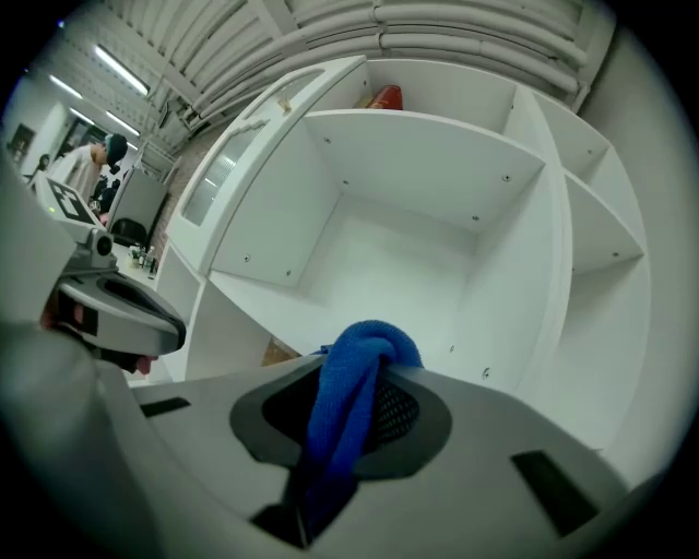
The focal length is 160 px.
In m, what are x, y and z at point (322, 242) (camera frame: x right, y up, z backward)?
(-0.068, 0.089, -0.439)

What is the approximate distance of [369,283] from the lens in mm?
385

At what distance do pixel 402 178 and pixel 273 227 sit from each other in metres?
0.269

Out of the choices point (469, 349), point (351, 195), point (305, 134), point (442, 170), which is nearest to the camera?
point (469, 349)

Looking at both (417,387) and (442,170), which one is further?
(442,170)

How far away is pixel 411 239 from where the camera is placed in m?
0.373

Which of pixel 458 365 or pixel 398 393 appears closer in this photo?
pixel 398 393

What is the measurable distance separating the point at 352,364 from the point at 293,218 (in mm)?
326

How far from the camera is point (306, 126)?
0.240 m

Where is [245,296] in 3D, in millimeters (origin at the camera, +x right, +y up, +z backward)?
(-131, -27, -191)

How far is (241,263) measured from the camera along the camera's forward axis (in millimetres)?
257

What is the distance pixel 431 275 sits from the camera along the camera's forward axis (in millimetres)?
346

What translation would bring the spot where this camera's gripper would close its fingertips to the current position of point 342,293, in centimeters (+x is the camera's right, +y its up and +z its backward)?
(-0.6, 1.0, -29.3)

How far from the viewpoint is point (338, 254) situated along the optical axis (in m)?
0.420

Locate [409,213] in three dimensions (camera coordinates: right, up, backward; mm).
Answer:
(154, 156, -385)

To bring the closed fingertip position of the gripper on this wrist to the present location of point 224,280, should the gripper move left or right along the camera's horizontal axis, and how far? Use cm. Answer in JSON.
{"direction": "left", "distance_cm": 16.9}

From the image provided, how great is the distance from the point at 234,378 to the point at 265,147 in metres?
0.298

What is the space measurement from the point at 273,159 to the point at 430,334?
1.481 feet

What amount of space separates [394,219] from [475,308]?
26.9 cm

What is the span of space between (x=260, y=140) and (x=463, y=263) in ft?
1.544

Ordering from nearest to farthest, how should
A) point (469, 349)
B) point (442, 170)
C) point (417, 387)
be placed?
point (417, 387)
point (469, 349)
point (442, 170)

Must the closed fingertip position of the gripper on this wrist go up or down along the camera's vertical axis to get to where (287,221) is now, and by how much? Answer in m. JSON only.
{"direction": "up", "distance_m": 0.165}

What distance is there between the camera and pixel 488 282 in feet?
0.726

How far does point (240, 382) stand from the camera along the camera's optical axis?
58 millimetres

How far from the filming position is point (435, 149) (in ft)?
0.638

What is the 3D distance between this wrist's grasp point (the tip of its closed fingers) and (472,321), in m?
0.248

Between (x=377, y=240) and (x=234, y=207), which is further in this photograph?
(x=377, y=240)
